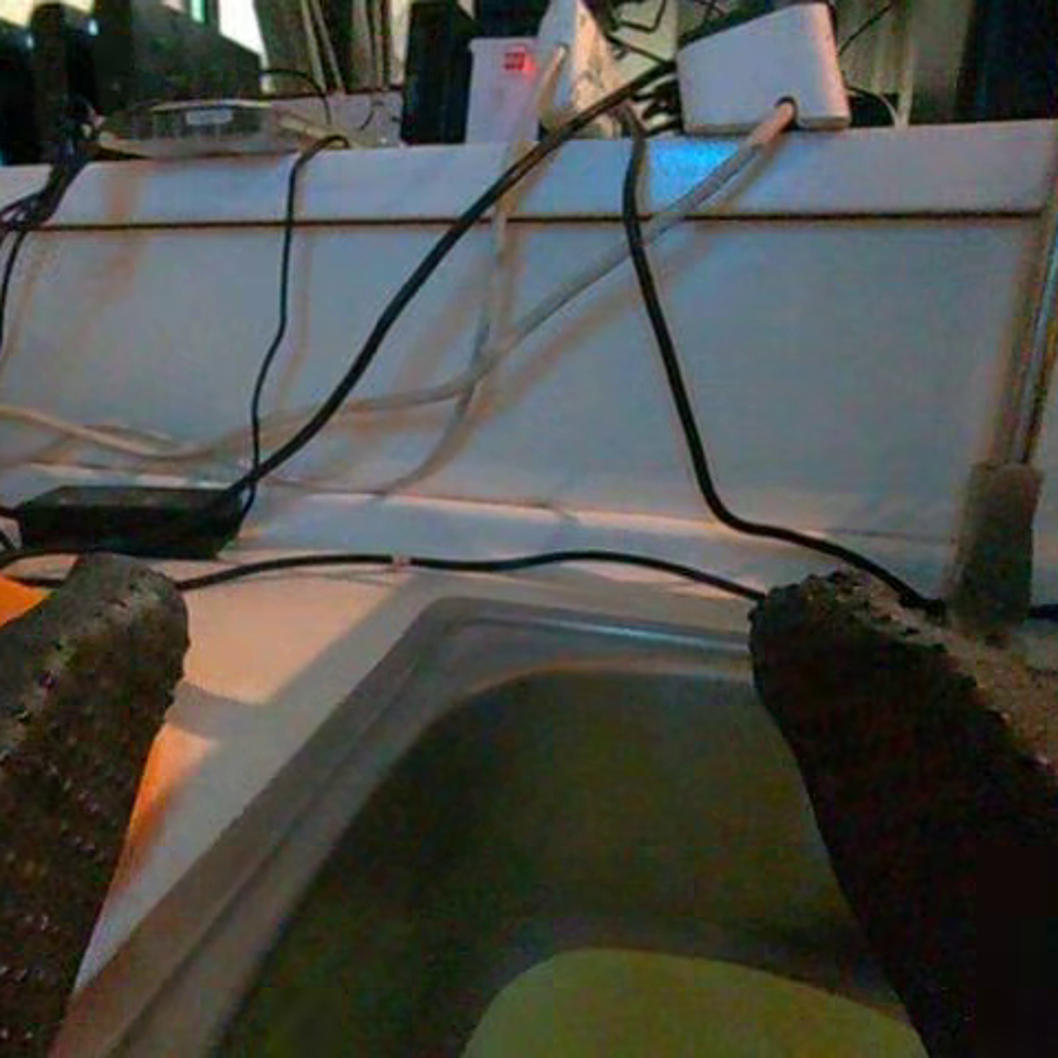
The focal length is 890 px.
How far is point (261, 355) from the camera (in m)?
0.53
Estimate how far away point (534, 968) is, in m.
0.42
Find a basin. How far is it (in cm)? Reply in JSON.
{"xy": [547, 783], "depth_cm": 40.9}
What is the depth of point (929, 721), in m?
0.07
